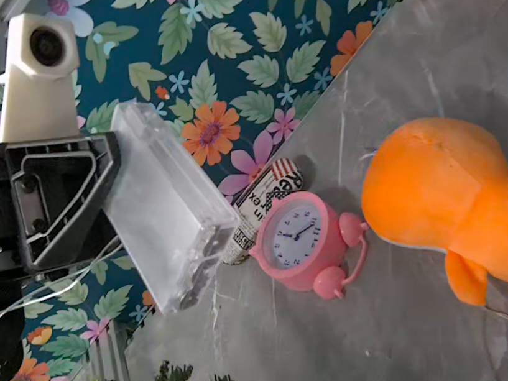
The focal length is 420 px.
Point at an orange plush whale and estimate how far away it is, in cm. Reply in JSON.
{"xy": [447, 199], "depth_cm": 33.1}
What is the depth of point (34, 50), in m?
0.239
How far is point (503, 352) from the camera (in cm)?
33.1
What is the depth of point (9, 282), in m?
0.225
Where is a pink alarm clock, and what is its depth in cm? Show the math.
Location: (306, 238)
Edges: (263, 221), (360, 270)
Span in pixels = √((360 - 263)² + (270 - 221)²) = 109 px
Actual span ≈ 13.0 cm
Distance = focal length × actual span / span in pixels = 420 × 13.0 / 109 = 50.1 cm
